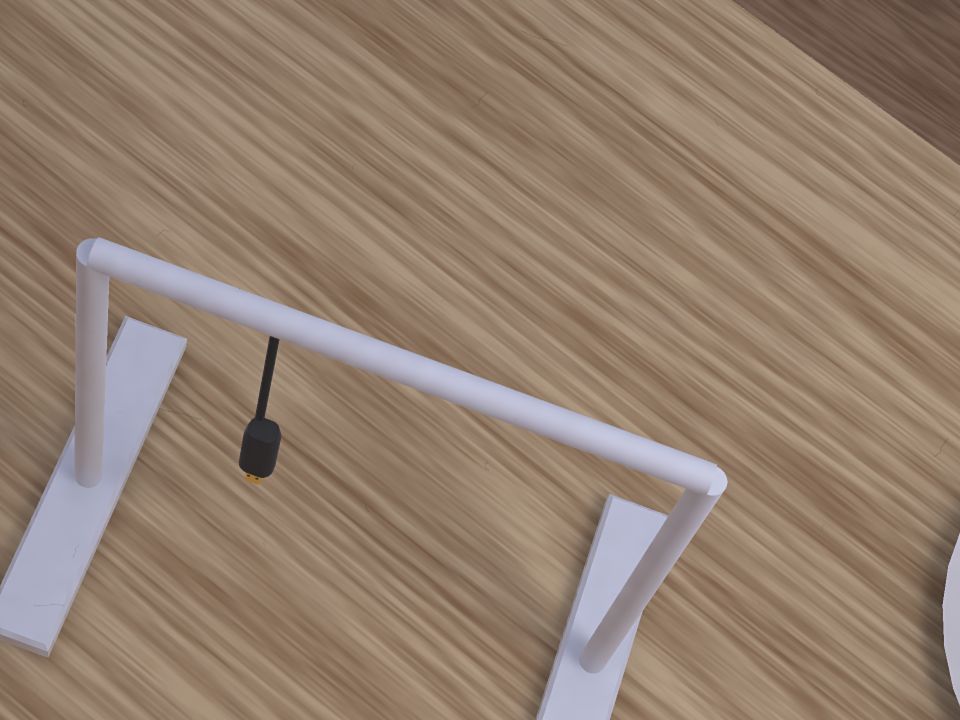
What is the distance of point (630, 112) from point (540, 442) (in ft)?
0.634

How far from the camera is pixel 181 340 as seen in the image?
0.989 metres

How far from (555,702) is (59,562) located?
221 mm

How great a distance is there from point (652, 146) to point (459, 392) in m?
0.356

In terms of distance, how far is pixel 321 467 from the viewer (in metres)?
0.986

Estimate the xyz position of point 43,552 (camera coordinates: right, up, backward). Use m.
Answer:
(-0.187, -0.082, -0.933)

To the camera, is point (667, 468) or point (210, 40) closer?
point (667, 468)

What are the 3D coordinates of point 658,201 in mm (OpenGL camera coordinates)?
(88, 79, -1080)

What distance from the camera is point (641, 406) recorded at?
1027 mm

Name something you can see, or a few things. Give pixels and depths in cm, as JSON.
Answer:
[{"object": "plug", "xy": [259, 449], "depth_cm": 84.9}]

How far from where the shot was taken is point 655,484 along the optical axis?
1.010 m

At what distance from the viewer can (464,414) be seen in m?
1.010

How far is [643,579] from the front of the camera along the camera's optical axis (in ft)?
2.799

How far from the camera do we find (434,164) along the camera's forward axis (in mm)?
1068

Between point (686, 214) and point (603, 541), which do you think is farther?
point (686, 214)

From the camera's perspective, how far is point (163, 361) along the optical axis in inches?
38.70

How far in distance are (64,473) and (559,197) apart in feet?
0.927

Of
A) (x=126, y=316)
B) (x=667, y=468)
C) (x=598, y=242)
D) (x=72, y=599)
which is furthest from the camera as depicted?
(x=598, y=242)
